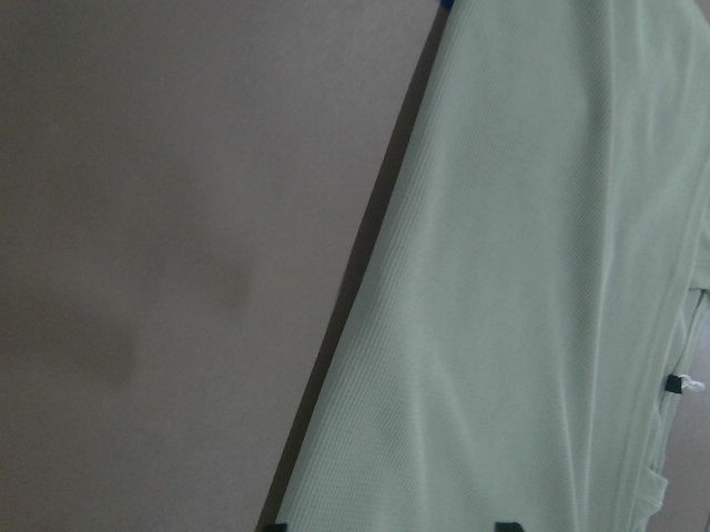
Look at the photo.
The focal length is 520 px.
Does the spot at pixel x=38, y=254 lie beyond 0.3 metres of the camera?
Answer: No.
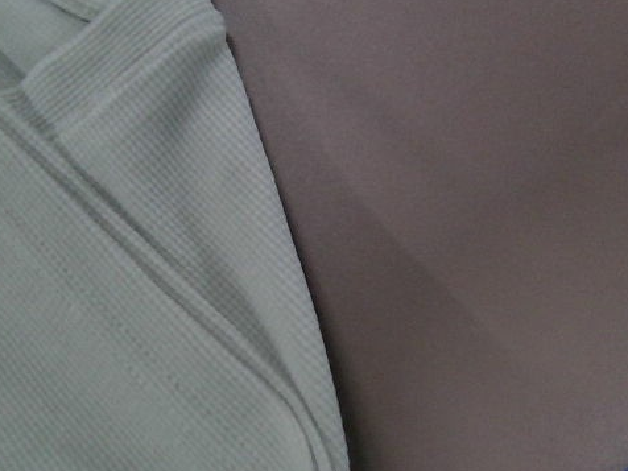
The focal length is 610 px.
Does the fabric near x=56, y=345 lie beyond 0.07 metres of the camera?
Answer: Yes.
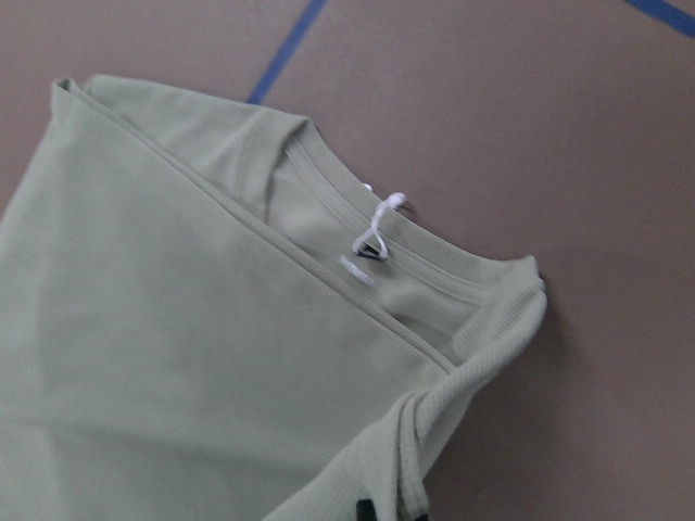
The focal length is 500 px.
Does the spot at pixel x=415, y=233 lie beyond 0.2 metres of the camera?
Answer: Yes.
